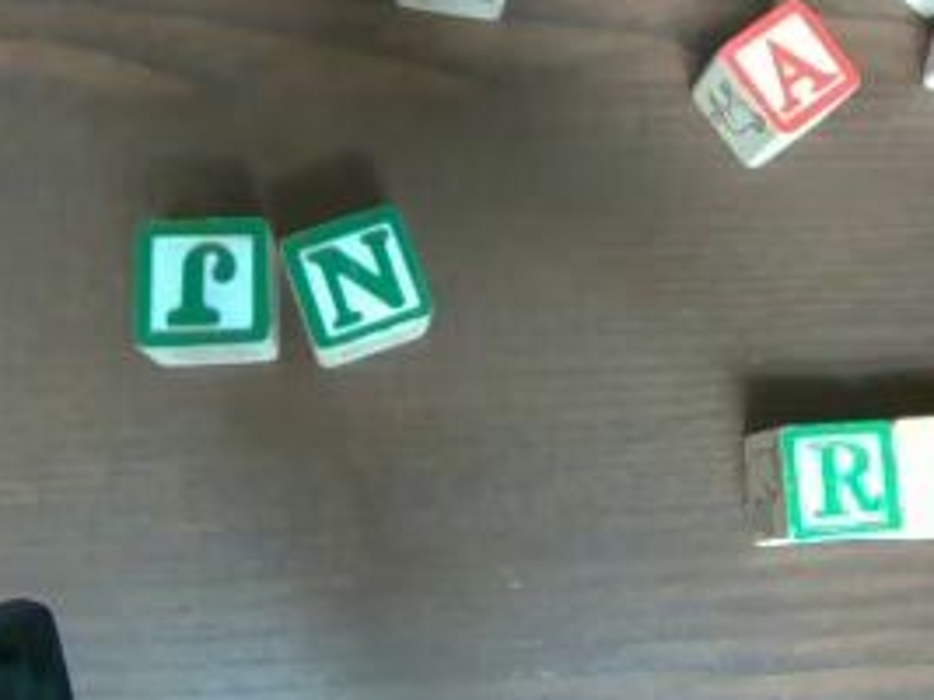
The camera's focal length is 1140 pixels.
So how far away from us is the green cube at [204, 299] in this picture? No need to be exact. 26 centimeters
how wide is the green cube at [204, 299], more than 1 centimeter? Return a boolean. True
